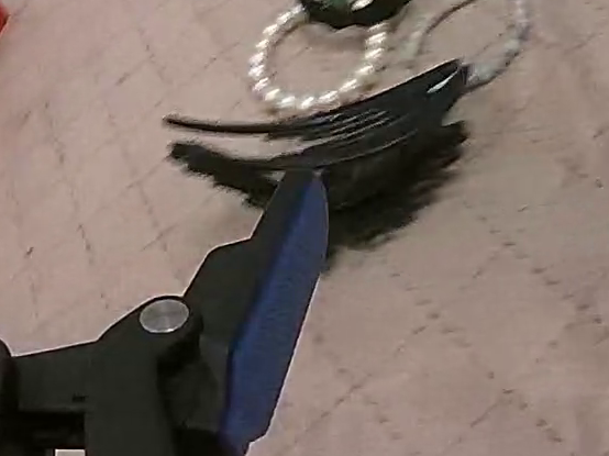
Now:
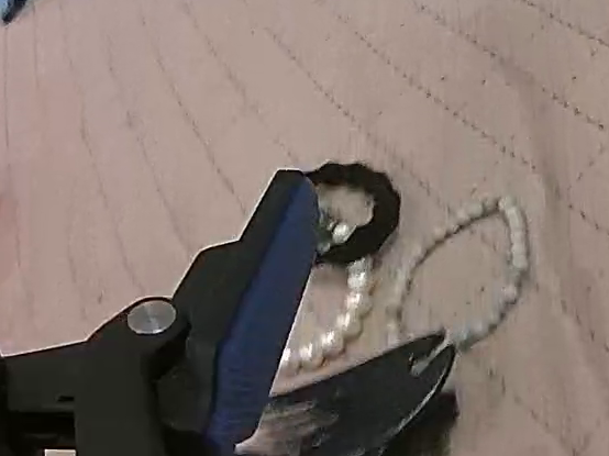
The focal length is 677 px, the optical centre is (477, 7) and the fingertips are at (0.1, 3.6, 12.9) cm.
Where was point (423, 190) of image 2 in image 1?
out of view
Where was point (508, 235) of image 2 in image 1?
[512, 3]
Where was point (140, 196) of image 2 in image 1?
out of view
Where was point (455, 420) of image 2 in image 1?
[464, 143]
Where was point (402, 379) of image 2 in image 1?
[419, 99]
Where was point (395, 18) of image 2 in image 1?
out of view
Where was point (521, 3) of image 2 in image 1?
out of view
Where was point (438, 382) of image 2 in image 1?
[450, 108]
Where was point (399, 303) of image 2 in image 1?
[413, 57]
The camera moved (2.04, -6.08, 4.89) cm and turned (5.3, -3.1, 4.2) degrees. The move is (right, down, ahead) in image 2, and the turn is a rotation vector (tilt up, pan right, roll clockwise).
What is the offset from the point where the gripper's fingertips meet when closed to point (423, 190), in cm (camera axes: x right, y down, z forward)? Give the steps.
Match in image 1: out of view, so can't triangulate
Depth ≈ 27.2 cm
Right of the camera ≈ -2.2 cm
Down from the camera ≈ 7.6 cm
Offset = (right, down, depth) - fingertips = (-2.2, 7.6, 27.2) - (0.1, 3.6, 12.9) = (-2.3, 4.0, 14.3) cm
Between the fingers? no
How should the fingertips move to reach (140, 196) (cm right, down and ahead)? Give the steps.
Match in image 1: out of view, so can't triangulate
Depth ≈ 31.5 cm
Right of the camera ≈ -17.8 cm
Down from the camera ≈ 10.0 cm
Offset = (right, down, depth) - fingertips = (-17.8, 10.0, 31.5) - (0.1, 3.6, 12.9) = (-17.9, 6.4, 18.6) cm
Between the fingers? no
